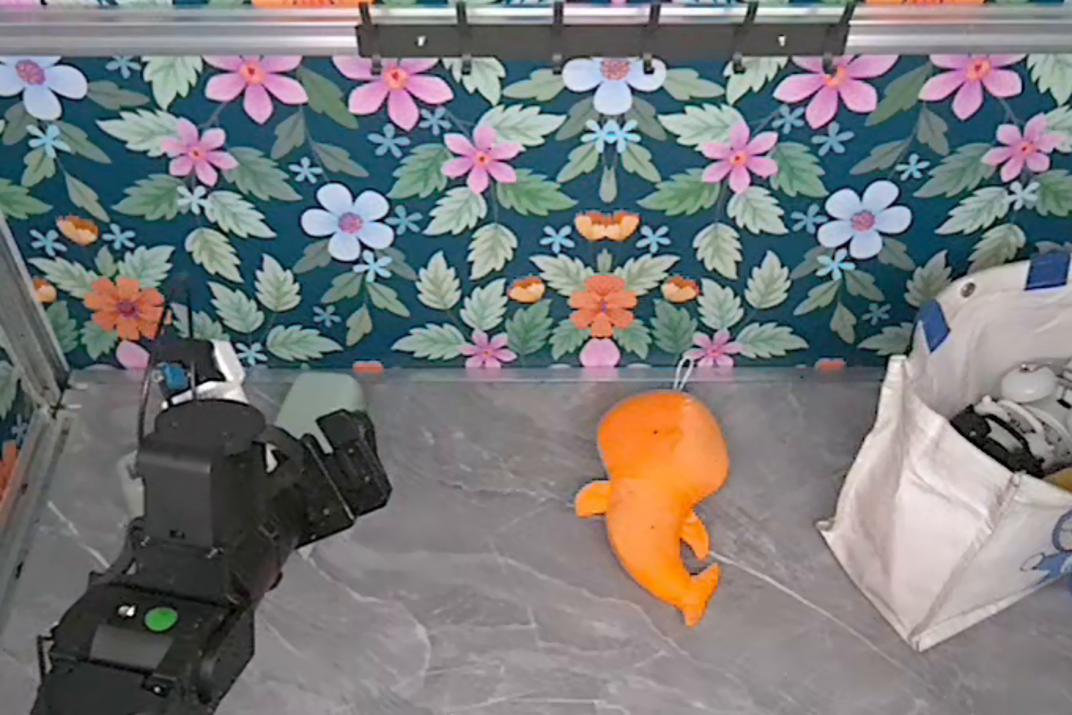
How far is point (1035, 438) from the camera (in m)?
1.040
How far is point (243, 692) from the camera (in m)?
1.008
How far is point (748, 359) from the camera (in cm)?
125.4
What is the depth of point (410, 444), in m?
1.171
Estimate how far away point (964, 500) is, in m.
0.892
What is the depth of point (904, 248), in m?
1.149
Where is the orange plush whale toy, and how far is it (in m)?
(663, 454), 1.054 m
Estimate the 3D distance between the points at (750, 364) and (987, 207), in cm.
28.3
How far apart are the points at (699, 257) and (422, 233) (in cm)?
27.8
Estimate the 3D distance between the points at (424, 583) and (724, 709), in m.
0.297
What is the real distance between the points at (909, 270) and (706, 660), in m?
0.468
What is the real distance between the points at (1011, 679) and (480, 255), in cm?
63.6
